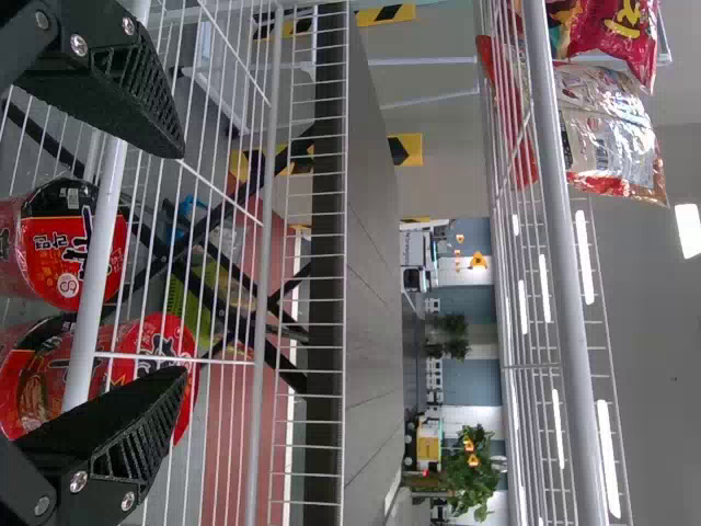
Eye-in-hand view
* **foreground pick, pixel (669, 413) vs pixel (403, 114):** Pixel (403, 114).
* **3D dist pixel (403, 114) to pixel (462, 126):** 0.23 meters.
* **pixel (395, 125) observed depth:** 1.66 meters.
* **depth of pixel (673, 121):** 1.44 meters.
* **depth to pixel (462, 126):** 1.60 meters.
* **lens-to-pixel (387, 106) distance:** 1.64 meters.
